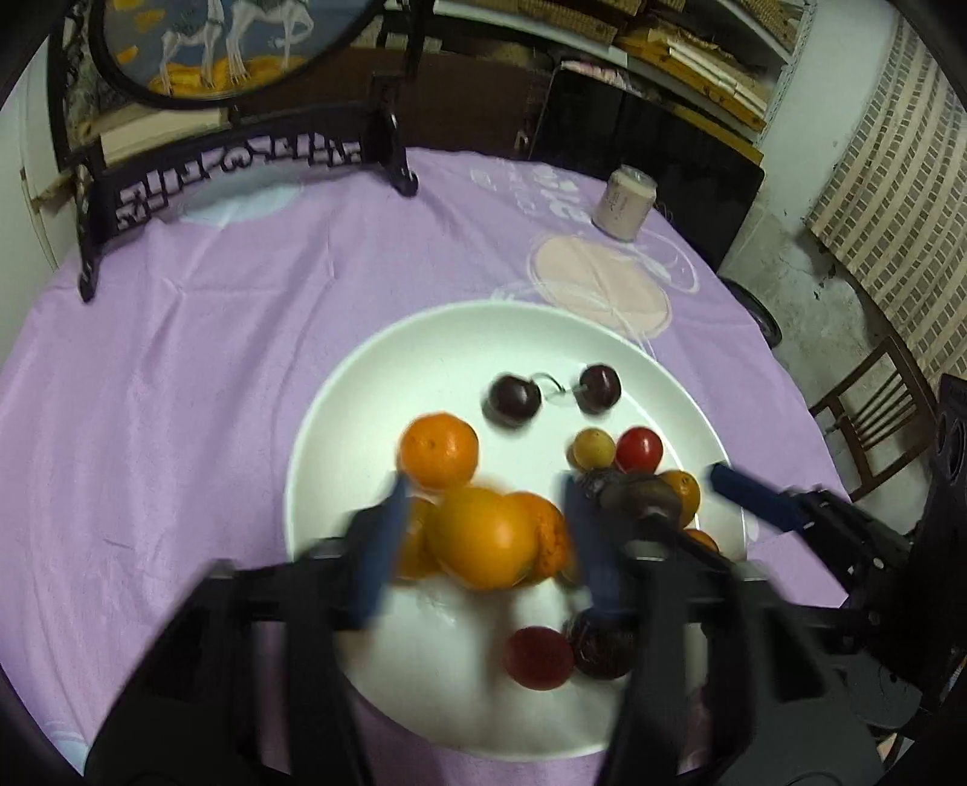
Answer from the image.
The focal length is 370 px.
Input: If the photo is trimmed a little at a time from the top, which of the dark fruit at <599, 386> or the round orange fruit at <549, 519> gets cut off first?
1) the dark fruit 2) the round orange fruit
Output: 1
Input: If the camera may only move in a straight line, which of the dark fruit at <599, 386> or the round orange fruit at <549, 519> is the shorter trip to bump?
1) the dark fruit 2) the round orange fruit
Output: 2
